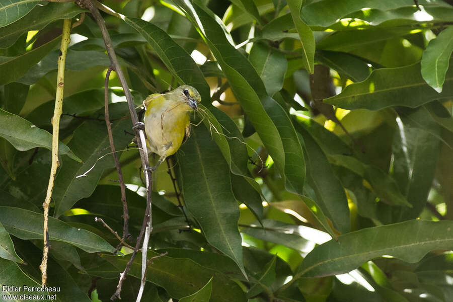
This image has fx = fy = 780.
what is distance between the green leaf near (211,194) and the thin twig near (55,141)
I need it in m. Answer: roughly 0.176 m
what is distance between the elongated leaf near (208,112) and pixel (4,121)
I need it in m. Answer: roughly 0.175 m
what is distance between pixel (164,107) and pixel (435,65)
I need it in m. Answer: roughly 0.260 m
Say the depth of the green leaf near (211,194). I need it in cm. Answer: roughly 73.9 cm
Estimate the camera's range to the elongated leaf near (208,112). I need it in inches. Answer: roughly 27.1 in
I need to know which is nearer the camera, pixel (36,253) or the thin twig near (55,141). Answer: the thin twig near (55,141)
